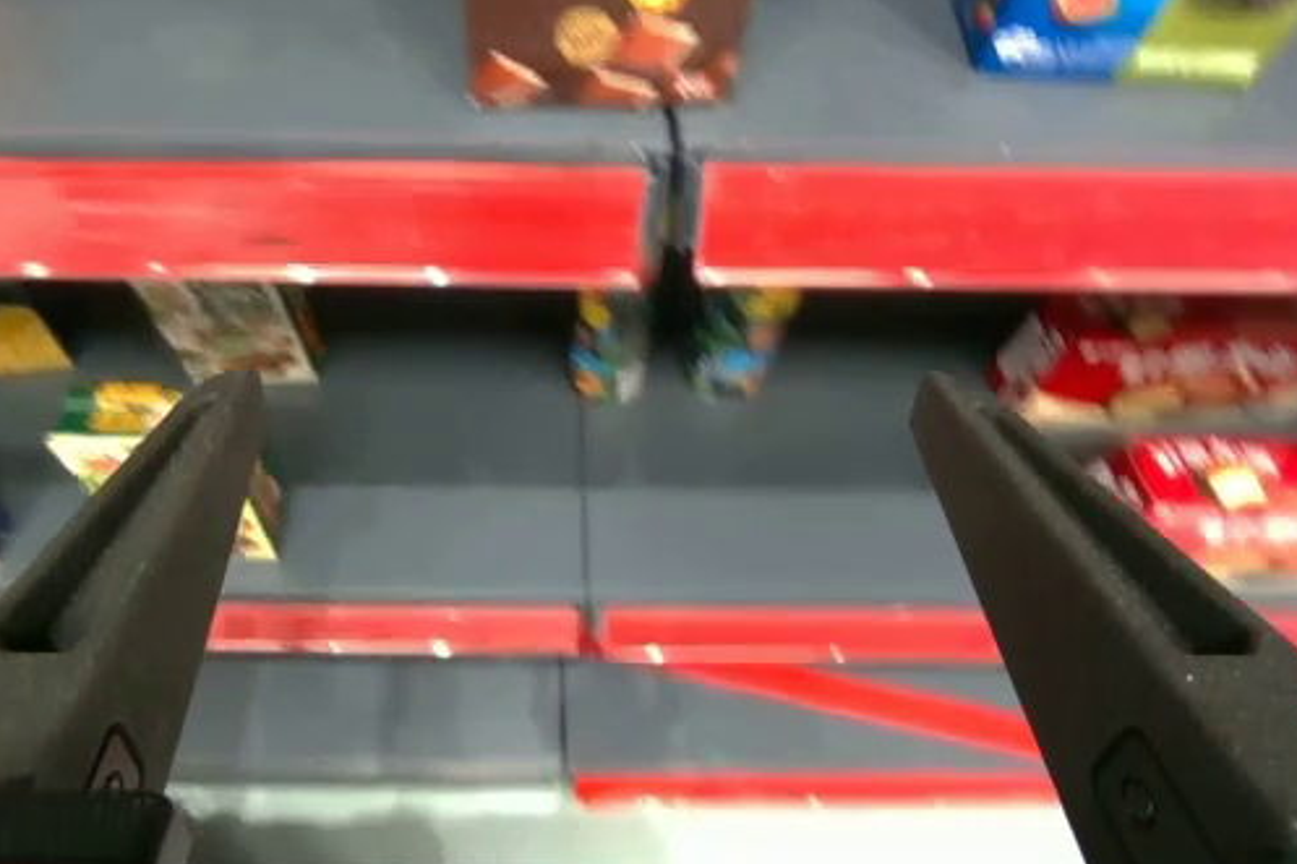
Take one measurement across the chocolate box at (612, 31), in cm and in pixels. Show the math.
Real size: about 8.9 cm
Edge pixels: (468, 31), (745, 31)
Apparent size = 745 - 468 = 277 px
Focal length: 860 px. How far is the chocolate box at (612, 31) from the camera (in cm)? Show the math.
Depth = focal length * real size / apparent size = 860 * 8.9 / 277 = 27.6 cm
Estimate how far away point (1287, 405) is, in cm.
67.4
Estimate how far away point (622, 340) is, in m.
0.620
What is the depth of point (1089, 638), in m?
0.087
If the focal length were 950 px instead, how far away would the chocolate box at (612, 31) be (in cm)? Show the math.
Depth = focal length * real size / apparent size = 950 * 8.9 / 277 = 30.5 cm
